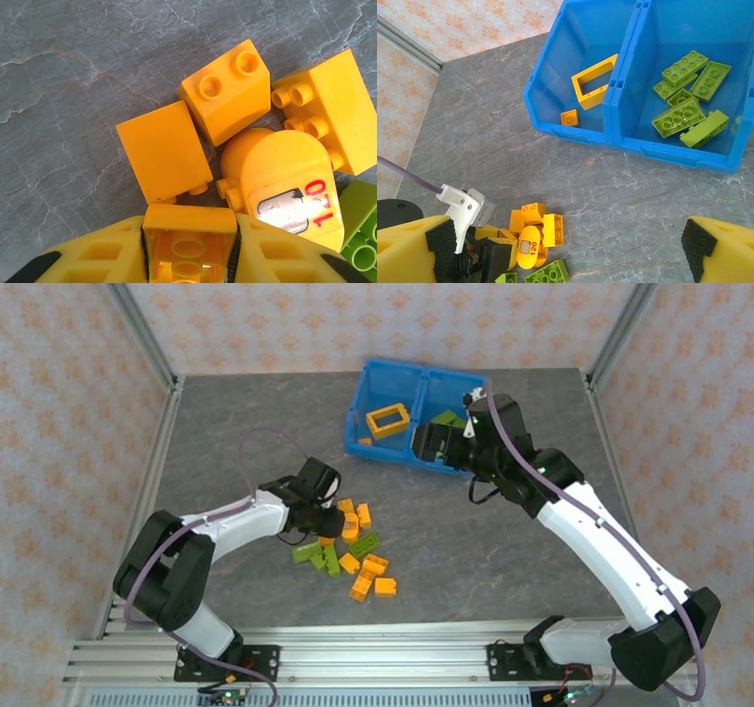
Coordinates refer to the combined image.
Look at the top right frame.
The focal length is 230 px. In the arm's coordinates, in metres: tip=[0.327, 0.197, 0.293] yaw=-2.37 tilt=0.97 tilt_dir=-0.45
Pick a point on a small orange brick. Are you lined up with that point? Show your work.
Small orange brick: at (569, 118)
Spot straight below the gripper: (656, 239)
Gap right in the image ≈ -0.121 m
Gap up in the image ≈ 0.213 m
Image right, in the arm's axes = (cos(yaw), sin(yaw)) = (cos(-2.37), sin(-2.37)) = (-0.717, -0.697)
Image up, in the arm's axes = (-sin(yaw), cos(yaw)) = (0.697, -0.717)
Move = gap right * image right + gap up * image up = -0.121 * (-0.717, -0.697) + 0.213 * (0.697, -0.717) = (0.235, -0.068) m
New position = tip + move = (0.327, 0.197) + (0.235, -0.068) = (0.562, 0.129) m
Length of the move = sqrt(0.235^2 + (-0.068)^2) = 0.245 m
Lined up (within 0.02 m)? 0.245 >= 0.02, so no
